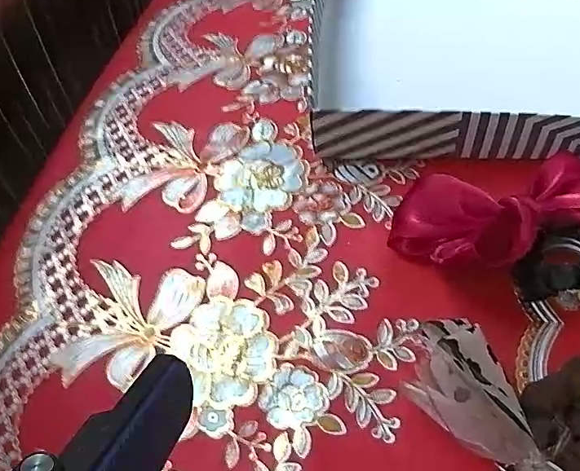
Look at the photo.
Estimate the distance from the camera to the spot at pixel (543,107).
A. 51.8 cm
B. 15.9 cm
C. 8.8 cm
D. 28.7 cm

D

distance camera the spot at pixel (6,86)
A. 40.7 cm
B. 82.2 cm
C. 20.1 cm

A

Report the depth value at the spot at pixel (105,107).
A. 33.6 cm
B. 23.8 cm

A

